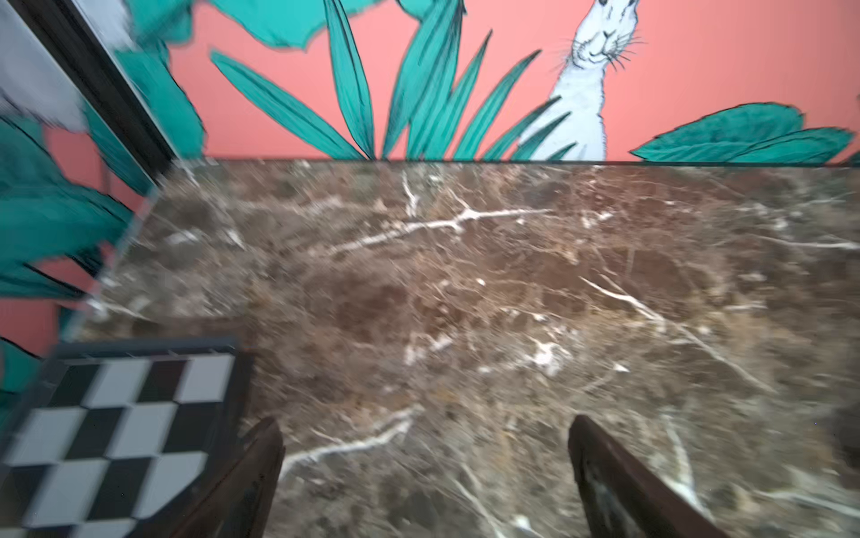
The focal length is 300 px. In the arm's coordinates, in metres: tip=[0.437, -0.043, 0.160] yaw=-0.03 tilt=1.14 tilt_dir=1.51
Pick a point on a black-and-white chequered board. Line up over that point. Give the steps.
Black-and-white chequered board: at (115, 418)
Where the gripper would land: (409, 477)
Error right in the image: about -0.184 m
Error up in the image: about 0.025 m
Image right, in the arm's axes = (cos(yaw), sin(yaw)) = (cos(-0.03), sin(-0.03)) = (1.000, -0.030)
Image up, in the arm's axes = (-sin(yaw), cos(yaw)) = (0.030, 1.000)
Move = error right * image right + error up * image up = -0.184 * (1.000, -0.030) + 0.025 * (0.030, 1.000) = (-0.183, 0.031) m
Goal = tip + move = (0.437, -0.043) + (-0.183, 0.031) = (0.254, -0.012) m
Distance to move = sqrt((-0.183)^2 + 0.031^2) = 0.186 m
Lined up already (within 0.02 m)? 0.186 >= 0.02, so no
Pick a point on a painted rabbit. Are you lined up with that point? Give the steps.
Painted rabbit: at (591, 70)
Where the gripper would land: (409, 477)
Error right in the image: about 0.211 m
Error up in the image: about 0.376 m
Image right, in the arm's axes = (cos(yaw), sin(yaw)) = (cos(-0.03), sin(-0.03)) = (1.000, -0.030)
Image up, in the arm's axes = (-sin(yaw), cos(yaw)) = (0.030, 1.000)
Move = error right * image right + error up * image up = 0.211 * (1.000, -0.030) + 0.376 * (0.030, 1.000) = (0.222, 0.370) m
Goal = tip + move = (0.437, -0.043) + (0.222, 0.370) = (0.659, 0.327) m
Distance to move = sqrt(0.222^2 + 0.370^2) = 0.431 m
Lined up (within 0.02 m)? 0.431 >= 0.02, so no
